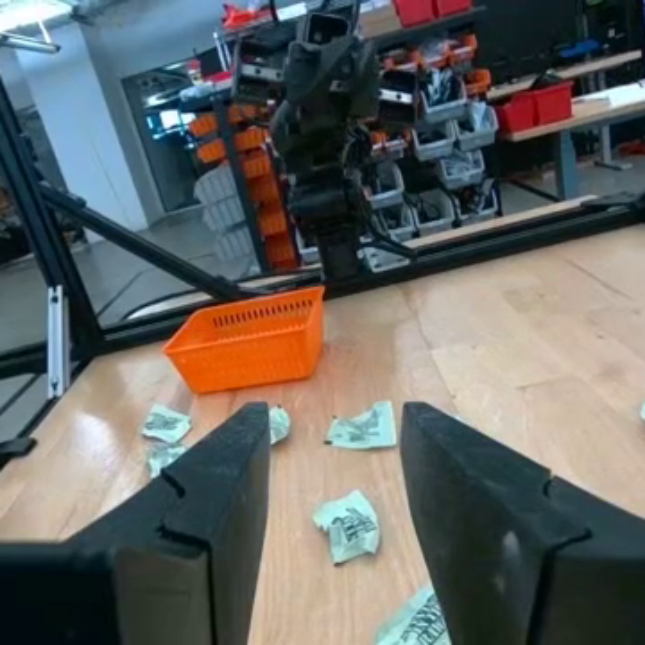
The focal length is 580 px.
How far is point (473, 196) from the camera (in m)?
2.221
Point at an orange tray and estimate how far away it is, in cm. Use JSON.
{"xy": [248, 343], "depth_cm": 53.9}
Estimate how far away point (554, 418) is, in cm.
39.3
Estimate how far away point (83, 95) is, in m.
5.141
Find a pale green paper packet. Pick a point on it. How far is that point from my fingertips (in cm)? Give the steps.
Where the fingertips would meet: at (335, 429), depth ≈ 10.9 cm
Pale green paper packet: at (343, 516), depth ≈ 35.4 cm
Ahead = object depth - fingertip depth = 35.4 - 10.9 = 24.5 cm
Right of the fingertips ≈ 2.8 cm
Down from the fingertips ≈ 9.5 cm
Total distance = sqrt(ahead^2 + right^2 + down^2) = sqrt(24.5^2 + 2.8^2 + 9.5^2) = 26.4 cm
